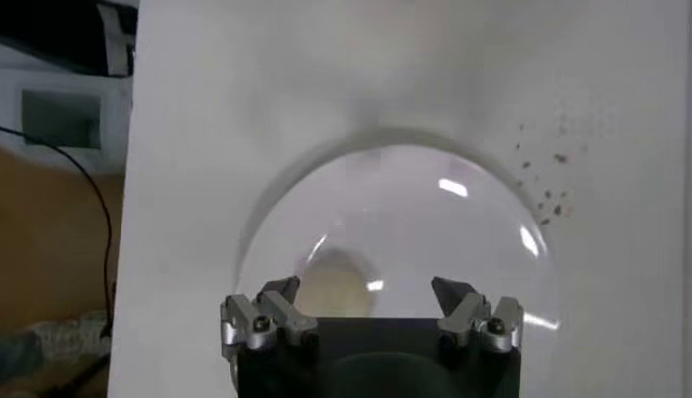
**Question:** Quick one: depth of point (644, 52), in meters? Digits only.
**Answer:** 0.394

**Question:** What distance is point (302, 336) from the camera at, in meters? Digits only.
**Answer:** 0.149

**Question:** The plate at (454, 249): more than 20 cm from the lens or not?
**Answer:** yes

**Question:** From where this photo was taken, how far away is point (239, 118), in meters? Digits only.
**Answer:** 0.356

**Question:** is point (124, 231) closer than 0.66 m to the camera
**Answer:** yes

